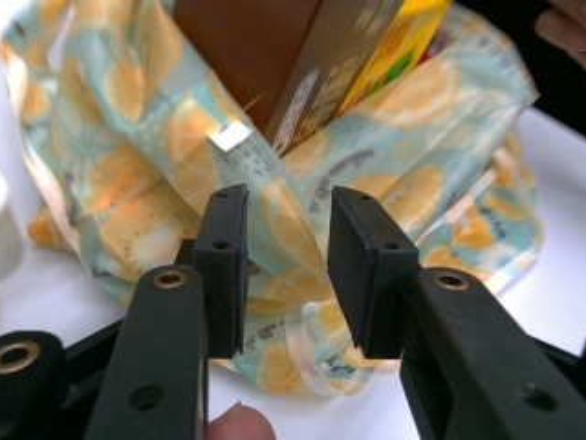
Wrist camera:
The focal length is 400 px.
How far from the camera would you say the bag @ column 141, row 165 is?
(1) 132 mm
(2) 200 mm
1
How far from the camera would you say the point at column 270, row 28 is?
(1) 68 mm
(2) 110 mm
2
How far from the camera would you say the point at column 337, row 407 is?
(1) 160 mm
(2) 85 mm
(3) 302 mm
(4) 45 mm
1
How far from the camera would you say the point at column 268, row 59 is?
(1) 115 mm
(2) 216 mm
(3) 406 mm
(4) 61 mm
1
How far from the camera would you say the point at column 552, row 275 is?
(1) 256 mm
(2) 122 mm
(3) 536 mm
1
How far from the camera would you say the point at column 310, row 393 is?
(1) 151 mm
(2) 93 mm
1
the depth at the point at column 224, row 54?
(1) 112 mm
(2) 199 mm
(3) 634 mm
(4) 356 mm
1
